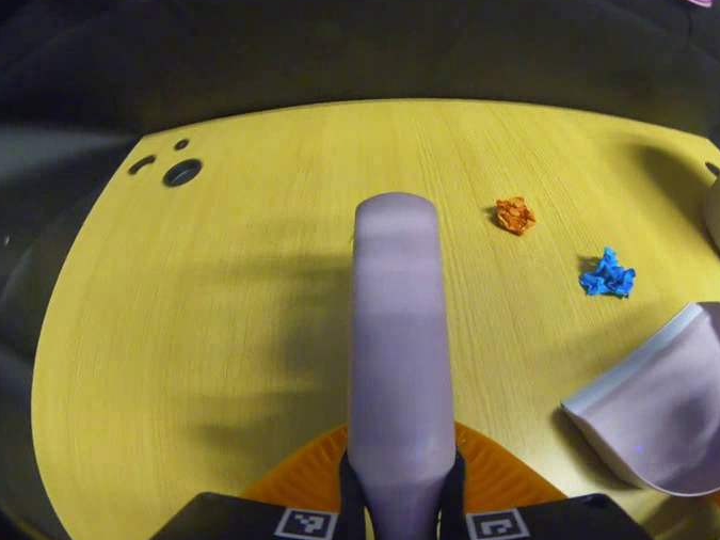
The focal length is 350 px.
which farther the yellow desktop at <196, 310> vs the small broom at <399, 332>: the yellow desktop
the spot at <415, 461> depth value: 9 cm
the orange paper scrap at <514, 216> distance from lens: 27 cm
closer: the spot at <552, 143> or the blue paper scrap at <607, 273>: the blue paper scrap at <607, 273>
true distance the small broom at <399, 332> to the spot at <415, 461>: 5 cm
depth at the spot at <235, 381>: 22 cm
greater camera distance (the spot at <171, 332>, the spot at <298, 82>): the spot at <298, 82>
